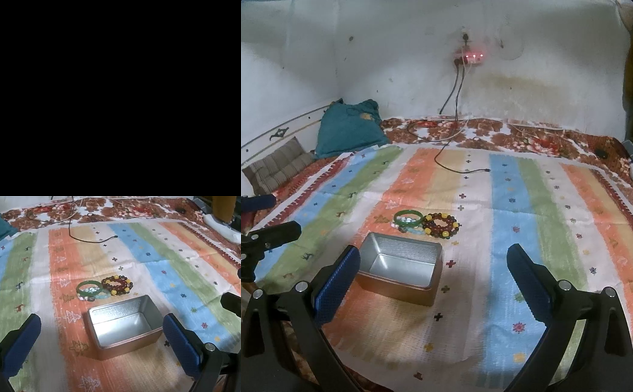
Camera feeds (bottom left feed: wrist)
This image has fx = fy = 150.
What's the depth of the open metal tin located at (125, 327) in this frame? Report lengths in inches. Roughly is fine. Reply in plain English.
The distance between the lens and the open metal tin located at (125, 327) is 13 in.

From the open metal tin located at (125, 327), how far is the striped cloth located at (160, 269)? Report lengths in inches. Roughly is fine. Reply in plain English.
As the crow flies, the open metal tin located at (125, 327) to the striped cloth located at (160, 269) is 11 in.

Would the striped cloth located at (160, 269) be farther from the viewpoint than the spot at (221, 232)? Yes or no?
No.

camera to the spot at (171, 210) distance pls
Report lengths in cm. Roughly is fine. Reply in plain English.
The distance between the lens and the spot at (171, 210) is 100 cm.

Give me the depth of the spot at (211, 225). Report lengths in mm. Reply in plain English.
In this image, the depth of the spot at (211, 225) is roughly 933 mm.

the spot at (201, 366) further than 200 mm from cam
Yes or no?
No.

